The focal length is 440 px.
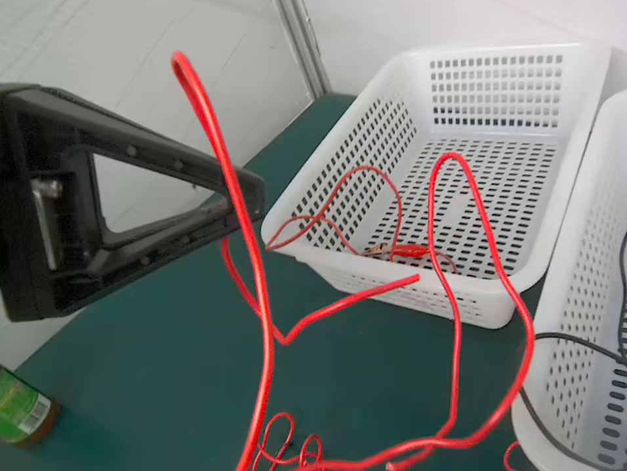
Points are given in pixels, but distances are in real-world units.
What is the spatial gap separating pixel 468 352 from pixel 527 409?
16.0cm

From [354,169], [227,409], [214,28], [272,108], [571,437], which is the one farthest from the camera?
[272,108]

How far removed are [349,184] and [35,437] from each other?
0.421m

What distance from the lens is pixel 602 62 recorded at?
41.8 cm

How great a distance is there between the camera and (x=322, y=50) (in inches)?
31.64

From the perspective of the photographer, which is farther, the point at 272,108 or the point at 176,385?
the point at 272,108

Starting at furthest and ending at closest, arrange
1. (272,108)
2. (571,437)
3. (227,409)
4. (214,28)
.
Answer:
(272,108), (214,28), (227,409), (571,437)

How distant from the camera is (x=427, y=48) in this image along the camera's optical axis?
0.575 metres

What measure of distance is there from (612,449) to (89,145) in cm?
35.0

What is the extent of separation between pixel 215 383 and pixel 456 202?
32.6 cm

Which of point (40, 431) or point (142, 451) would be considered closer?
point (142, 451)

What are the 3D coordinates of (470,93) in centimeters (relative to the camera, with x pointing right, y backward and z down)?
(20.6, -56.1, -17.1)

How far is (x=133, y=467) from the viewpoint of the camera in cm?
43.5

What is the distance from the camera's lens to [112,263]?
16.3 centimetres

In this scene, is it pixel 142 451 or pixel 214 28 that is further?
pixel 214 28

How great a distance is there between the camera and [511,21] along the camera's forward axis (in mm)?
525

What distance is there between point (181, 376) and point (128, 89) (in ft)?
1.242

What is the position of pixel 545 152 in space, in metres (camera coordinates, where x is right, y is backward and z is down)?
(0.281, -0.508, -0.093)

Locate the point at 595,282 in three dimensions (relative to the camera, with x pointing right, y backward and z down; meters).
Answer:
(0.219, -0.318, 0.034)

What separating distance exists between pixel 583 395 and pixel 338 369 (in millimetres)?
212

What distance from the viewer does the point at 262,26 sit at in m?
0.760

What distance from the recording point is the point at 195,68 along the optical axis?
705 millimetres

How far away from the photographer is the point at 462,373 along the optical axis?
14.50 inches
